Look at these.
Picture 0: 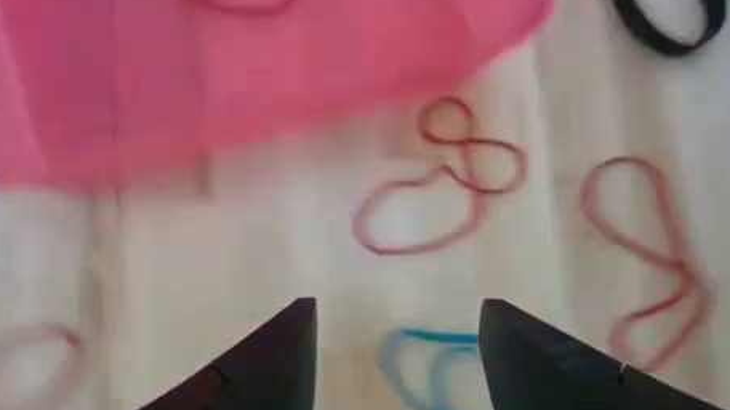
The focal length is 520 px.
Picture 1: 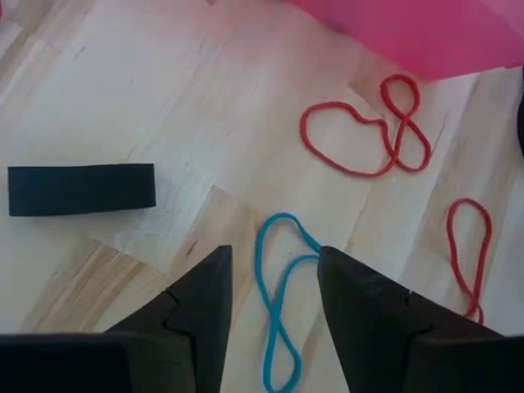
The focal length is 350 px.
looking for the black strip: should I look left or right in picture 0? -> Right.
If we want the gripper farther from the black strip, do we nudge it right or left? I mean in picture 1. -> Right.
